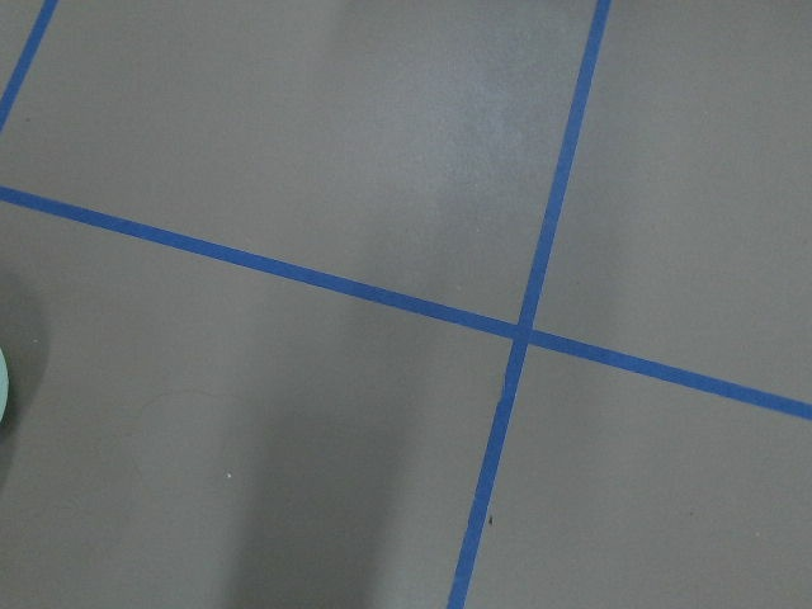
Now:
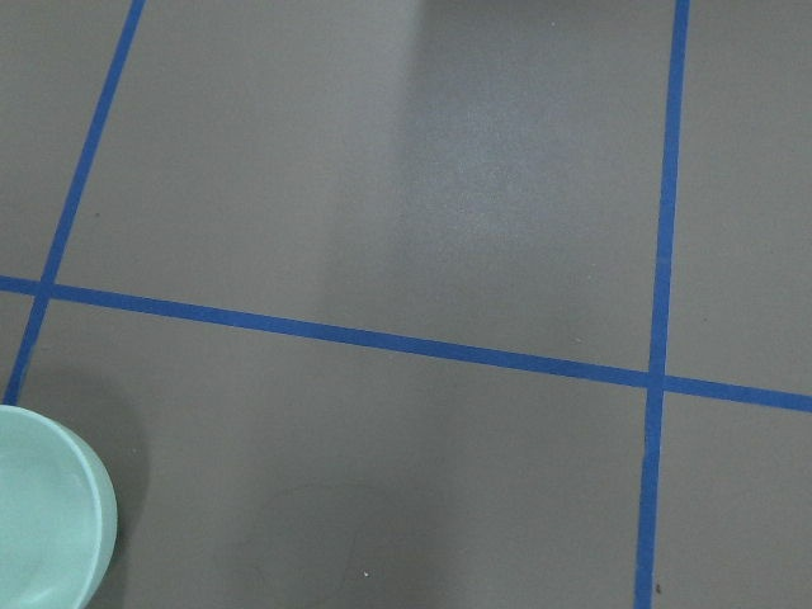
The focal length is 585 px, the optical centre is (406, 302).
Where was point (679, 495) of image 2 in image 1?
[525, 439]
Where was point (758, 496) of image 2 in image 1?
[598, 449]
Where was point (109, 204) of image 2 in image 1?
[41, 112]
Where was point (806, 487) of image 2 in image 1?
[644, 446]
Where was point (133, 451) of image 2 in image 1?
[34, 340]
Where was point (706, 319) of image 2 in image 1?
[578, 282]
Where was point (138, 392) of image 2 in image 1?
[45, 288]
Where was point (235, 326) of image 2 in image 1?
[142, 238]
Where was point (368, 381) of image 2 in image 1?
[257, 303]
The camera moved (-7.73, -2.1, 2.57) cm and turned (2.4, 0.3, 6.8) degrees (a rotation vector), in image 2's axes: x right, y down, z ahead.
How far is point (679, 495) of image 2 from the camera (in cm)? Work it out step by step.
In image 1: (525, 439)
Lens distortion: small
Corrected for the turn = (525, 439) rotated by (-2.4, -0.3, -6.8) degrees = (540, 450)
Parallax in x = 540 - 679 = -139 px
Pixels from centre = 540 - 406 = 134 px
Depth = (focal length × move right - pixels from centre × move ahead) / parallax = (585 × (-7.73) - 134 × 2.57) / (-139) = (-4522.05 - 344.38) / (-139) = -4866.43 / (-139) = 35.0 cm
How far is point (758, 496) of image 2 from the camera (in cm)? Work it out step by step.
In image 1: (598, 449)
Lens distortion: small
Corrected for the turn = (598, 449) rotated by (-2.4, -0.3, -6.8) degrees = (614, 451)
Parallax in x = 614 - 758 = -144 px
Pixels from centre = 614 - 406 = 208 px
Depth = (focal length × move right - pixels from centre × move ahead) / parallax = (585 × (-7.73) - 208 × 2.57) / (-144) = (-4522.05 - 534.56) / (-144) = -5056.61 / (-144) = 35.1 cm
